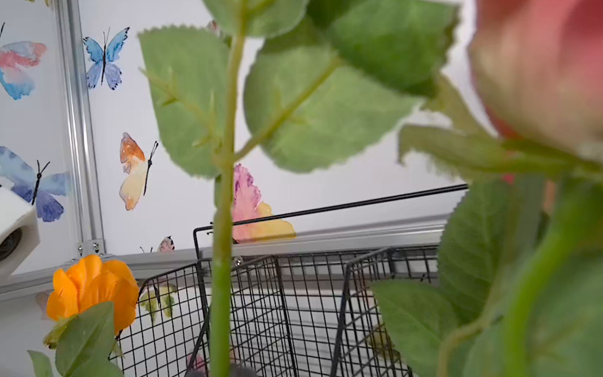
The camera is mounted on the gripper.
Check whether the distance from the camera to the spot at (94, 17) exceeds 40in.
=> No
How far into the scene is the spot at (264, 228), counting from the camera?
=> About 42.5cm
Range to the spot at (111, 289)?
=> About 30.4cm
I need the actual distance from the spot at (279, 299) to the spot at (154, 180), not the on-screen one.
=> About 25.0cm
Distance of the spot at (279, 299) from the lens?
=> About 40.0cm
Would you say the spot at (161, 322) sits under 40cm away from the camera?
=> No
